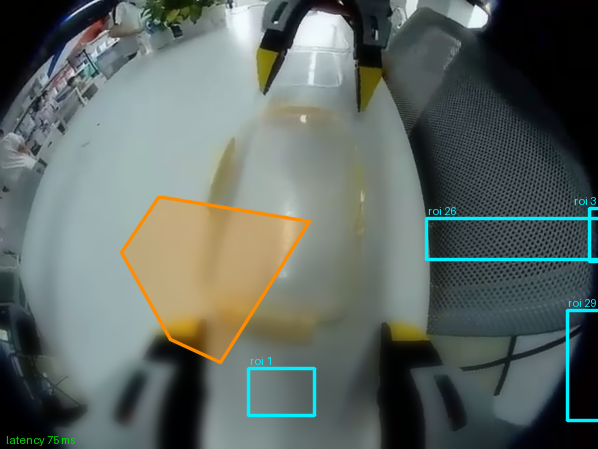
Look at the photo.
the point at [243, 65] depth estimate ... 9.0 inches
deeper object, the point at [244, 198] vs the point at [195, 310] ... the point at [244, 198]
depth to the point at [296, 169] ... 6.2 inches
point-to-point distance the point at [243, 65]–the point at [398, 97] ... 10.0 inches
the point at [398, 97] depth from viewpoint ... 9.0 inches
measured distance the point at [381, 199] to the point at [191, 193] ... 6.3 inches
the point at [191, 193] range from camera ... 6.0 inches
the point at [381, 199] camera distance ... 5.8 inches
